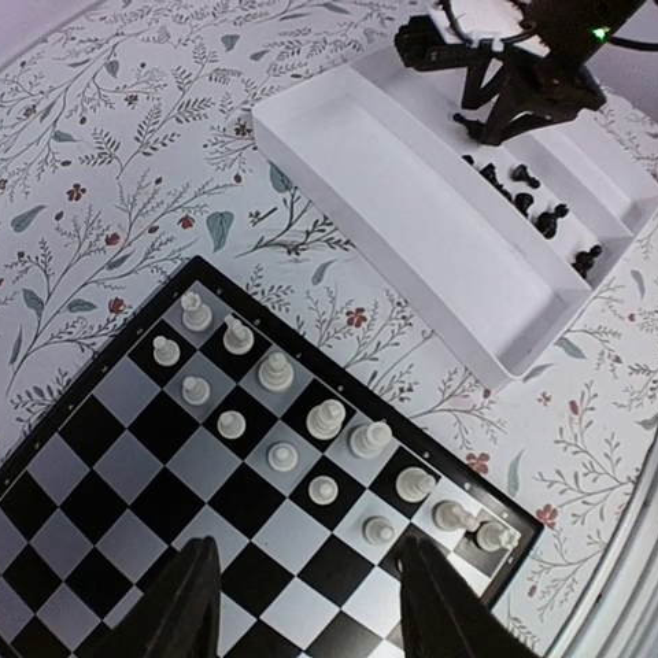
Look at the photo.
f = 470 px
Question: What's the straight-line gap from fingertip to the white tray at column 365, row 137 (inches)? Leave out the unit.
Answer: 13.2

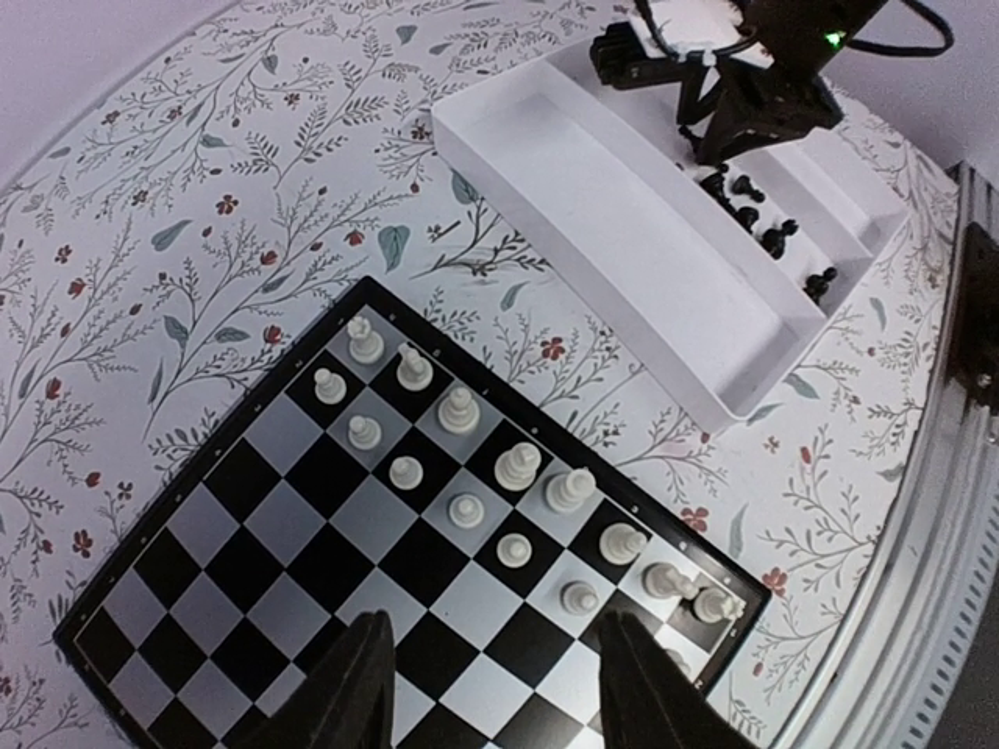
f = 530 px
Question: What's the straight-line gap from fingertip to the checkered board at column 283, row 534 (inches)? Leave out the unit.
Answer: 6.9

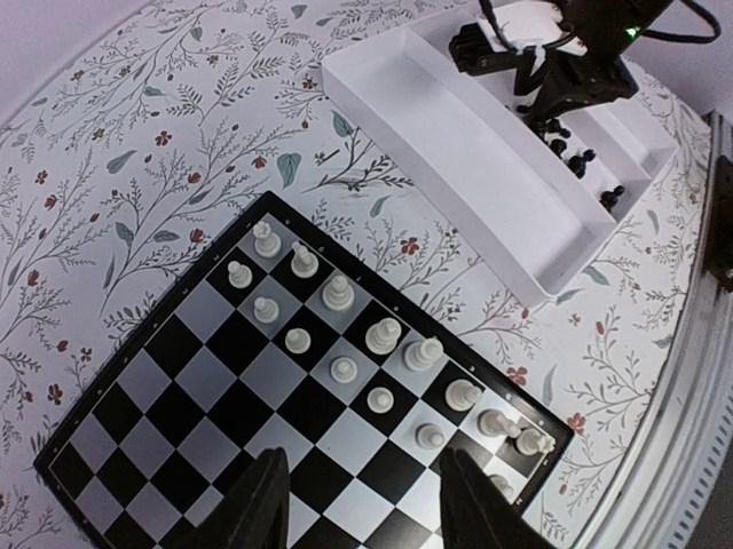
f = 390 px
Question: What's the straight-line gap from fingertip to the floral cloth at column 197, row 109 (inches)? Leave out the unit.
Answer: 13.3

